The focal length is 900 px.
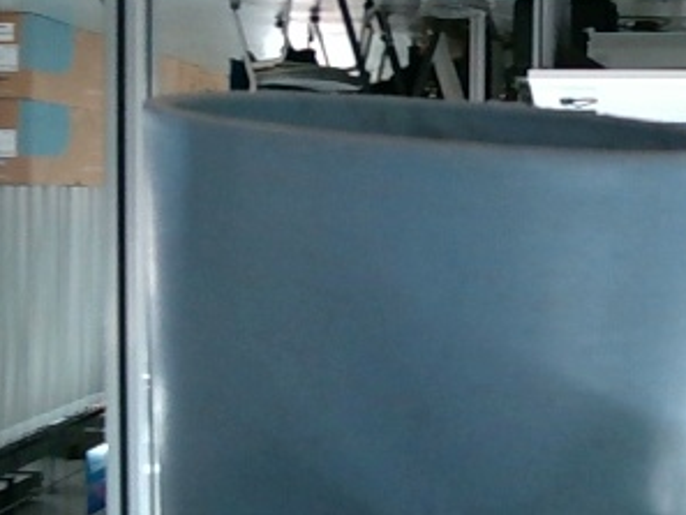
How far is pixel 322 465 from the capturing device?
92 mm

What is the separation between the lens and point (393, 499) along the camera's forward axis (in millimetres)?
91

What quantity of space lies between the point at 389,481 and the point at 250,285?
24 mm

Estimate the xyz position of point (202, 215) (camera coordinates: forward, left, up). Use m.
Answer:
(0.093, 0.014, 0.004)

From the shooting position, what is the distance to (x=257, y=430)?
9.6 centimetres

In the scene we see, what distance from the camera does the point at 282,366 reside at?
0.299 feet

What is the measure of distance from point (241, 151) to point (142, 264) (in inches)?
33.86

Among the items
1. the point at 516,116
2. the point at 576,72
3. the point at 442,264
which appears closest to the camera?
the point at 442,264

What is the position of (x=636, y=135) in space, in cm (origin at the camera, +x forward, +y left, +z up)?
(12.0, -4.1, 1.7)

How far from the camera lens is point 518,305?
0.083m

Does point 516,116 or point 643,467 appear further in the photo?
point 516,116

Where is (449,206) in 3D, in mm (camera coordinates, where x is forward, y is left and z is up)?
(80, -10, 5)

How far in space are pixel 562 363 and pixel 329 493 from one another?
27mm

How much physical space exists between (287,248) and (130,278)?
0.863 meters

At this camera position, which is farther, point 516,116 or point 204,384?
point 516,116

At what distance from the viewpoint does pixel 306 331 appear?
89 millimetres

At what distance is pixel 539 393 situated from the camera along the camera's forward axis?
8.7 cm

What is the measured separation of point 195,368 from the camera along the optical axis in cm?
9.9

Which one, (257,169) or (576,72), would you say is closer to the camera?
(257,169)

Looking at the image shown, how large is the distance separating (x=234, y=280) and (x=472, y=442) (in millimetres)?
28

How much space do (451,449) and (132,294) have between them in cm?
86.3

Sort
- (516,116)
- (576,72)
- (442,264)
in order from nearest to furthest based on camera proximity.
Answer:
(442,264)
(516,116)
(576,72)

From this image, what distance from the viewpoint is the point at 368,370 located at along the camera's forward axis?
8.7 centimetres
